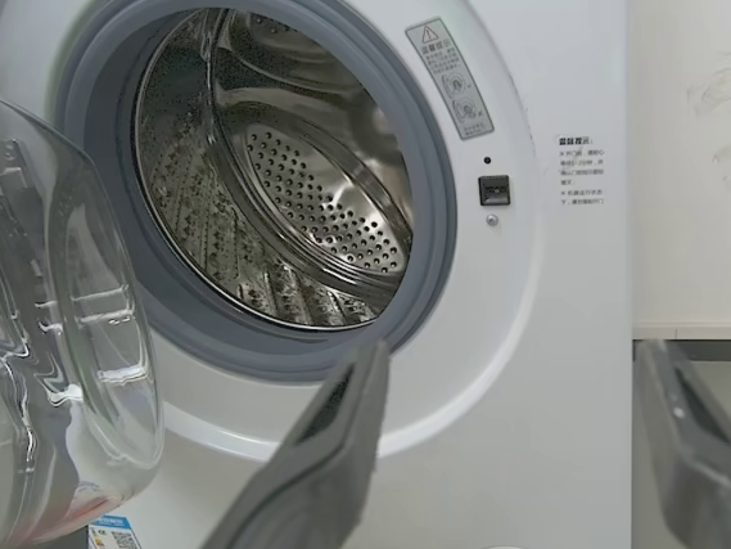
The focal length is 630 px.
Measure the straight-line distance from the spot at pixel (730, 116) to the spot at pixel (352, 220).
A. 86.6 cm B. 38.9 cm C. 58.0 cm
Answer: C.
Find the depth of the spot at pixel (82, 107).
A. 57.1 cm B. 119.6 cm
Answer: A.
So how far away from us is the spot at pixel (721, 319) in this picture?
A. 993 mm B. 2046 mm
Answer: A.
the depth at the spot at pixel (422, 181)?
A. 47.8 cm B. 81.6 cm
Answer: A.
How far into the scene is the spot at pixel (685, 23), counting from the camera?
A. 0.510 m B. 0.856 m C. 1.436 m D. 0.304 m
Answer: B.
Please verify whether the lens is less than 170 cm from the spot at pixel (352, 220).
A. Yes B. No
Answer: A.
